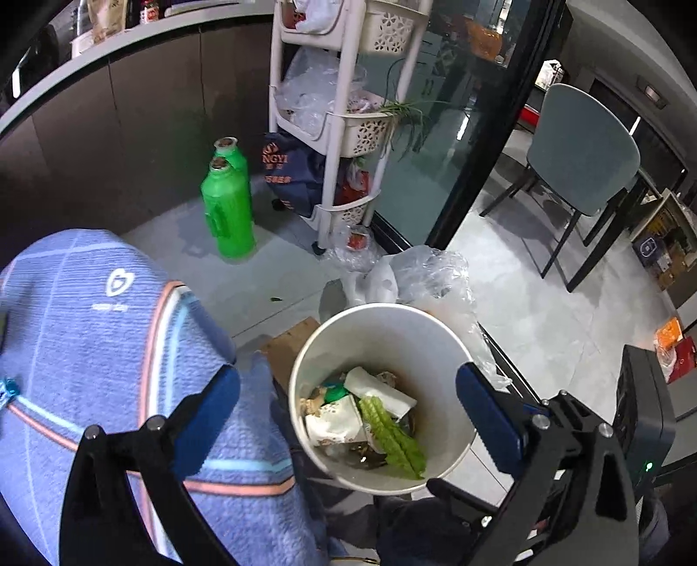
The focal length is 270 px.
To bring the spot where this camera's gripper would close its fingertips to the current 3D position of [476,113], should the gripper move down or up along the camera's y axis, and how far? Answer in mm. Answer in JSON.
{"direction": "up", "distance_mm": 437}

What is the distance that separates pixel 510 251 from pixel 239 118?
131.8cm

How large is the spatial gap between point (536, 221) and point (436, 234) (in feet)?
3.684

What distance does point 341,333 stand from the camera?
29.9 centimetres

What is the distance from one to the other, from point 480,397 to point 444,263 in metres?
0.693

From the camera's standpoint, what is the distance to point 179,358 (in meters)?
0.131

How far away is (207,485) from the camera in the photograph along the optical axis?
9.7cm

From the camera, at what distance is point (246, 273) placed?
83.2 cm

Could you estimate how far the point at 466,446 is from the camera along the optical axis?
21.0cm

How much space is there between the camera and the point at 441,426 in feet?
0.963

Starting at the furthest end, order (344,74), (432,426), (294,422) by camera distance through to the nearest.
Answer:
(344,74), (432,426), (294,422)

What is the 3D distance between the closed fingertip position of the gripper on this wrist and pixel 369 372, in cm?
31.9

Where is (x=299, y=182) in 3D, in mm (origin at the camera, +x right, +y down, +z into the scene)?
(-143, -310, 724)

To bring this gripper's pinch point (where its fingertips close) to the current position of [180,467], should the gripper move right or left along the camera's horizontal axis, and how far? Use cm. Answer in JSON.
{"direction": "left", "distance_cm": 5.0}

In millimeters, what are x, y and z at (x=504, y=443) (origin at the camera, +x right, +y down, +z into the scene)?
(50, 50, 65)

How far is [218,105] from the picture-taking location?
2.261 ft

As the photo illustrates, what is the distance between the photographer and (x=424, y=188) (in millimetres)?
721

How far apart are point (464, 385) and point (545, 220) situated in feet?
6.130

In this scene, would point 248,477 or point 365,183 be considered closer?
point 248,477

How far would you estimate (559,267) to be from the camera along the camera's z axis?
115.0 centimetres

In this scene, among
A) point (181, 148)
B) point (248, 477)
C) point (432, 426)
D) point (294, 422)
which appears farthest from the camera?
point (181, 148)

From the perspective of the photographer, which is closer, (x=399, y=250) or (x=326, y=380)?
(x=326, y=380)

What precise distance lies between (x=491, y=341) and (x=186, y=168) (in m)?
1.291

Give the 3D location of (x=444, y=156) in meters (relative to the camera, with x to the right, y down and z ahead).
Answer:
(0.250, -0.346, 0.604)

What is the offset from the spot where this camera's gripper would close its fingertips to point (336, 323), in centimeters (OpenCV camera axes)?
(-1.2, -0.1, 14.2)

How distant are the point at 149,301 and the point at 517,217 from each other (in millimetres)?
1684

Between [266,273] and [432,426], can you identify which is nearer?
[432,426]
